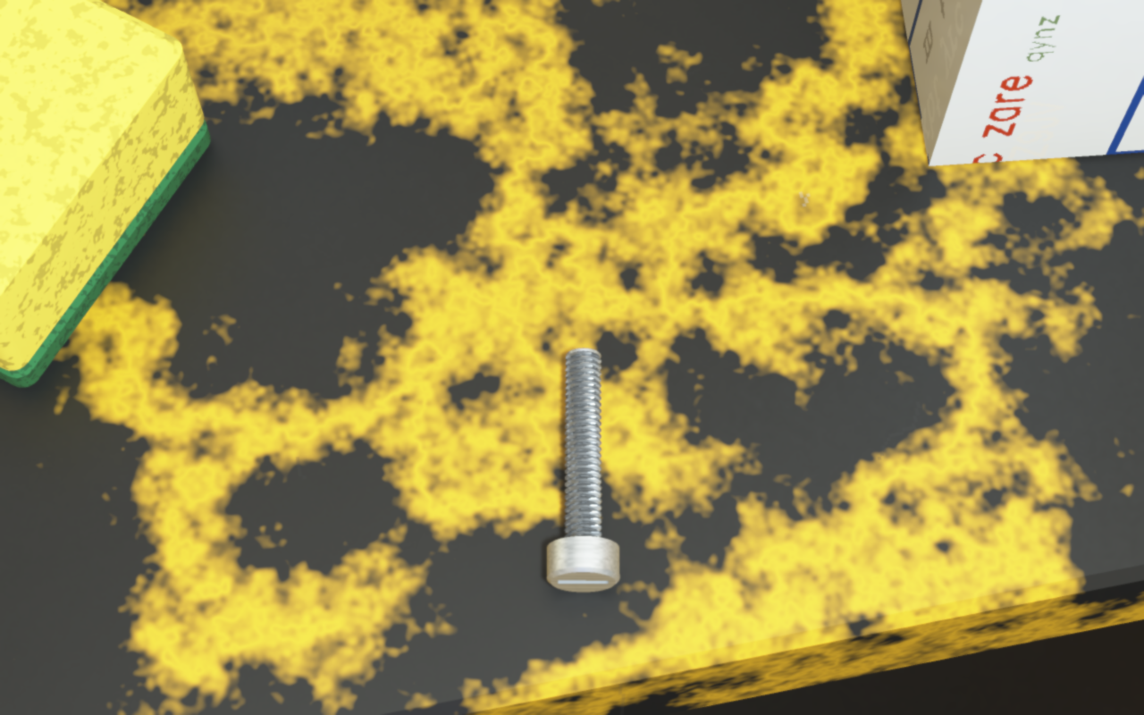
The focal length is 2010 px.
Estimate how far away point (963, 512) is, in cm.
32.5
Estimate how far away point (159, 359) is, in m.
0.336
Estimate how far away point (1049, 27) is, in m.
0.313
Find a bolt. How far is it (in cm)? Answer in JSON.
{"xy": [583, 540], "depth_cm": 31.1}
